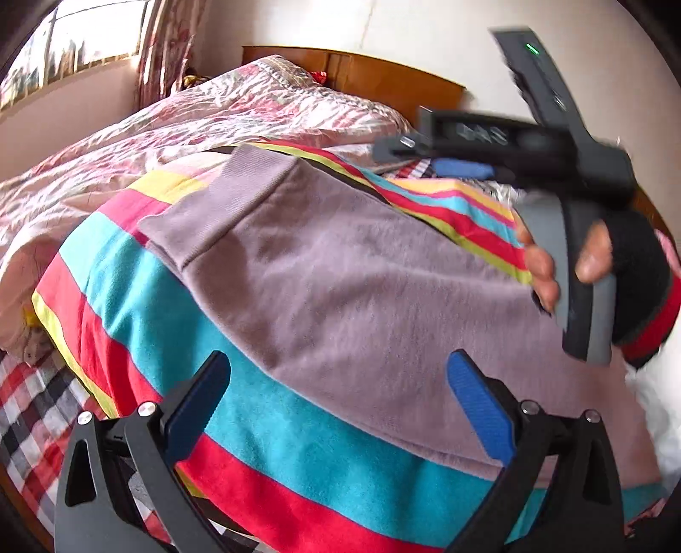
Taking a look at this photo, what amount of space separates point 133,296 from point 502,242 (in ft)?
1.44

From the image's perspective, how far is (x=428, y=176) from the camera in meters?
1.03

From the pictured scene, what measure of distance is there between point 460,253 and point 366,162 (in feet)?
2.40

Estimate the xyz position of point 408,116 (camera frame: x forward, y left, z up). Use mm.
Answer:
(1306, -410, 967)

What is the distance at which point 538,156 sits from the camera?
86 millimetres

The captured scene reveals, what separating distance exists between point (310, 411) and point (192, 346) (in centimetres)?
8.1

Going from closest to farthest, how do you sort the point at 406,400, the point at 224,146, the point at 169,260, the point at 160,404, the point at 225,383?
the point at 160,404, the point at 225,383, the point at 406,400, the point at 169,260, the point at 224,146

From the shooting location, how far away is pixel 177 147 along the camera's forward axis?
456 millimetres

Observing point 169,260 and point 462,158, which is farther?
point 169,260

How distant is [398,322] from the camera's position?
162 millimetres

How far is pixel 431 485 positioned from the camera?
0.11 metres

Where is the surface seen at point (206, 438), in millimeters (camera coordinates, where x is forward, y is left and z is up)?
(114, 74, -89)

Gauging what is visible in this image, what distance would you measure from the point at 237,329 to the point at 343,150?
822 mm

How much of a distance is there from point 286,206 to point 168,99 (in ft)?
4.49

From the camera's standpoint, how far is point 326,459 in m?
0.12

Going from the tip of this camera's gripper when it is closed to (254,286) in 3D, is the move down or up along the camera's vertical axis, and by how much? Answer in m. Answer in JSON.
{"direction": "up", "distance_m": 0.031}

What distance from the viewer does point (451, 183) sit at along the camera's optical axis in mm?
464

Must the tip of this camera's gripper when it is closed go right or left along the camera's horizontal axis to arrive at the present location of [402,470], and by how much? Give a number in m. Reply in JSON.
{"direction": "right", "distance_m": 0.035}

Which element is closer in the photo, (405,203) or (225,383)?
(225,383)

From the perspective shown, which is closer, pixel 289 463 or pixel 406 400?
pixel 289 463

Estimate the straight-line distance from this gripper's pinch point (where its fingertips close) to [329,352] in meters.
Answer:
0.01

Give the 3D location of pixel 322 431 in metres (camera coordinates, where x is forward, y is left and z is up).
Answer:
(0.123, 0.009, -0.080)

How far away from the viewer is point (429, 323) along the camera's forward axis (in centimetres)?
16.9

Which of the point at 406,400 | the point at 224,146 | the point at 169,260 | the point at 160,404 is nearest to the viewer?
the point at 160,404

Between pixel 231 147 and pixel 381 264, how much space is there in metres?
0.31

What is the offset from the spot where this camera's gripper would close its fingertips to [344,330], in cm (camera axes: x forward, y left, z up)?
(2.1, -0.3, 0.5)

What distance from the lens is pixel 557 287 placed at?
0.13 m
